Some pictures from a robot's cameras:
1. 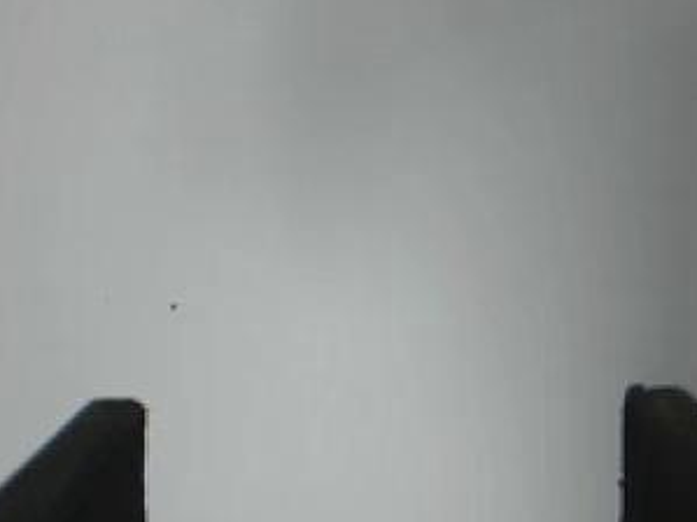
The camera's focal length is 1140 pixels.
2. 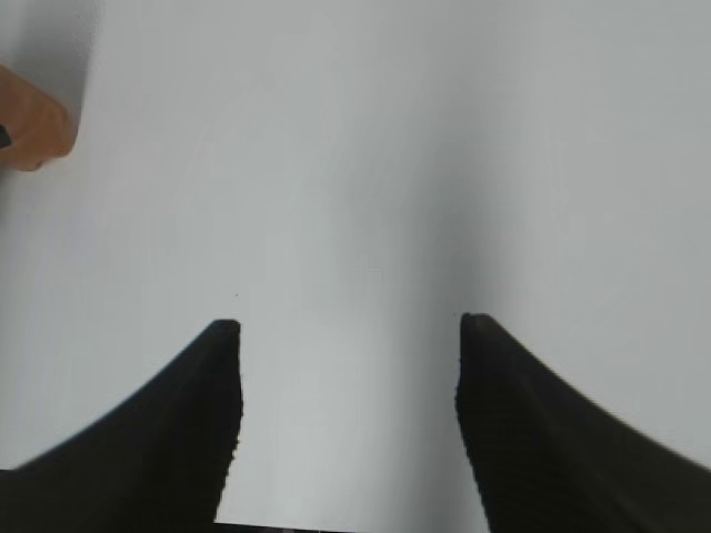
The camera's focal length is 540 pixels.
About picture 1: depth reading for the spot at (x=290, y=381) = 11 inches
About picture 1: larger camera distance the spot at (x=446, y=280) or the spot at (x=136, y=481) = the spot at (x=446, y=280)
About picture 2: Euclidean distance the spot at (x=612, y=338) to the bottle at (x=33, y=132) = 17 inches
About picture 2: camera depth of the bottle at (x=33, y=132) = 15 inches
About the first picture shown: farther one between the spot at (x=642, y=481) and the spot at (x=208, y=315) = the spot at (x=208, y=315)
